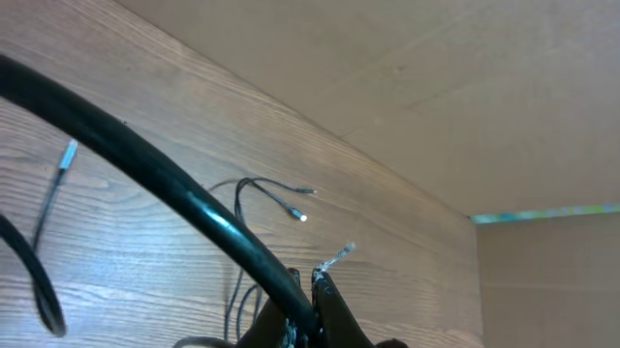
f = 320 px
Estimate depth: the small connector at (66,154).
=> 371 mm
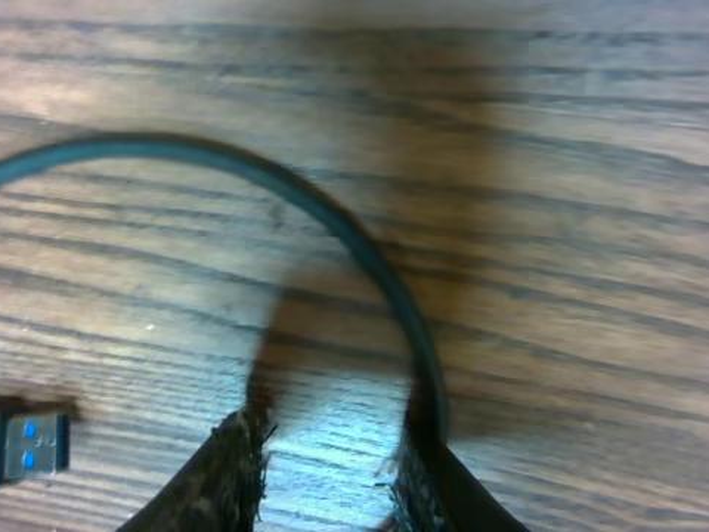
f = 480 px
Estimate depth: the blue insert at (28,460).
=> 98 mm
